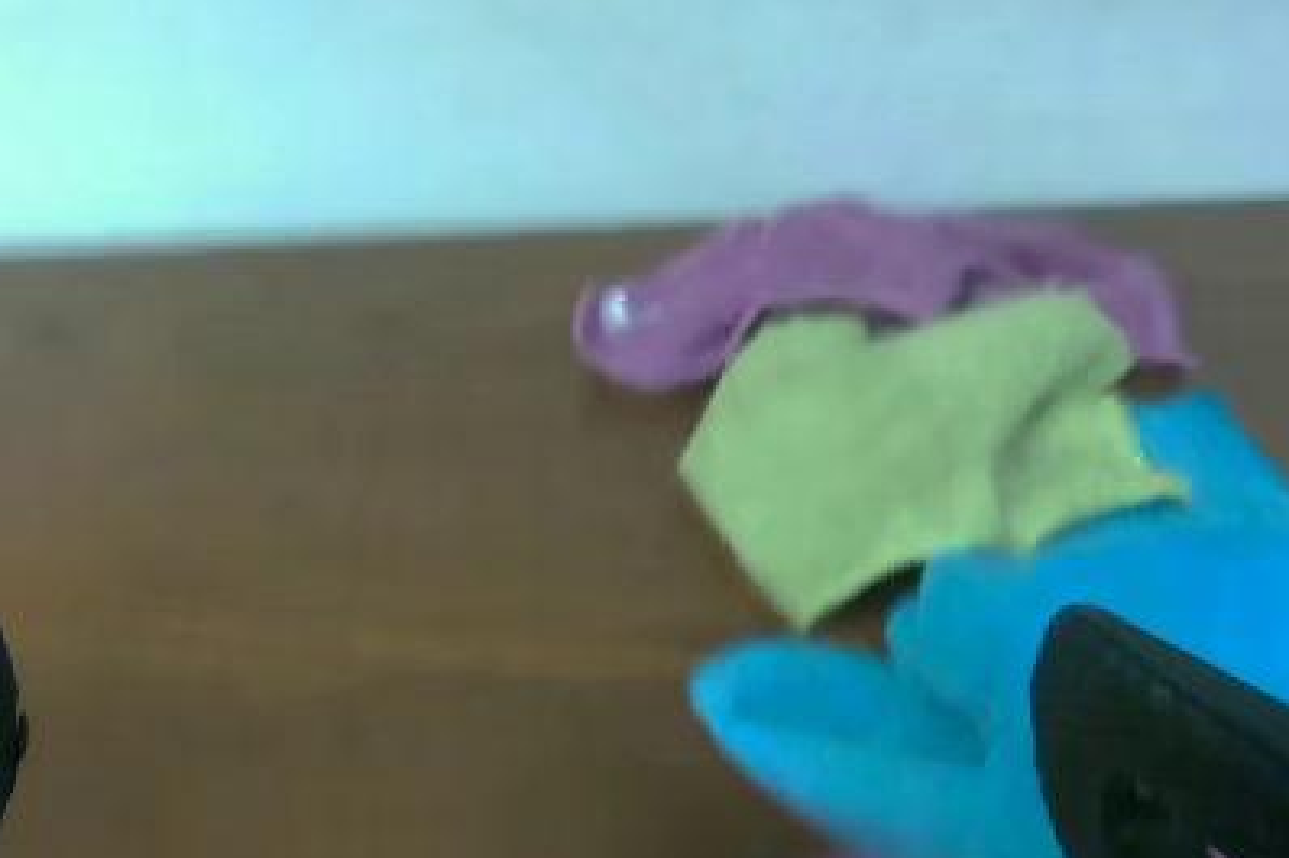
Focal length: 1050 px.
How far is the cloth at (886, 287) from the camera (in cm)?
51.0
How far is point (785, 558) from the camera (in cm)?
37.8
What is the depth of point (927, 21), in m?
0.60
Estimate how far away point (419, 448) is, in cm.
48.6
